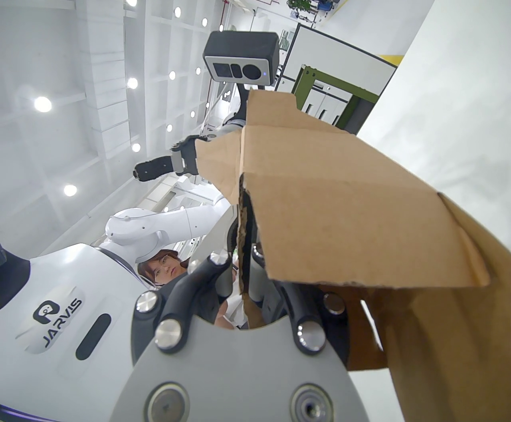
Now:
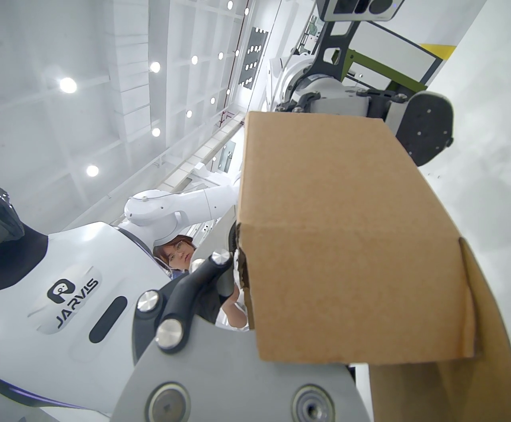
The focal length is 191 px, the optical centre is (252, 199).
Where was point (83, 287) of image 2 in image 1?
[67, 307]
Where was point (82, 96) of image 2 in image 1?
[58, 114]
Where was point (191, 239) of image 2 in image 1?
[176, 253]
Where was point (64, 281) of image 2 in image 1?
[48, 302]
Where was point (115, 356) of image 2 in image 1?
[102, 372]
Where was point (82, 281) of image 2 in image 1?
[66, 302]
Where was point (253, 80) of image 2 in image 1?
[231, 93]
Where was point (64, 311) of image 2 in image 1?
[50, 331]
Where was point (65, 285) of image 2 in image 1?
[49, 306]
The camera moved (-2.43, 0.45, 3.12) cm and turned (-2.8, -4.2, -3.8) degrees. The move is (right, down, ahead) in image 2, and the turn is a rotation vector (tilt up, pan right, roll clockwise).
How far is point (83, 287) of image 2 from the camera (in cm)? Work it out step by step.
Match in image 1: (67, 307)
Lens distortion: too large to triangulate
Estimated depth ≈ 25.7 cm
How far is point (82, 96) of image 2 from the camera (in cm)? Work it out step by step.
Match in image 1: (58, 114)
Lens distortion: too large to triangulate
Estimated depth ≈ 332.7 cm
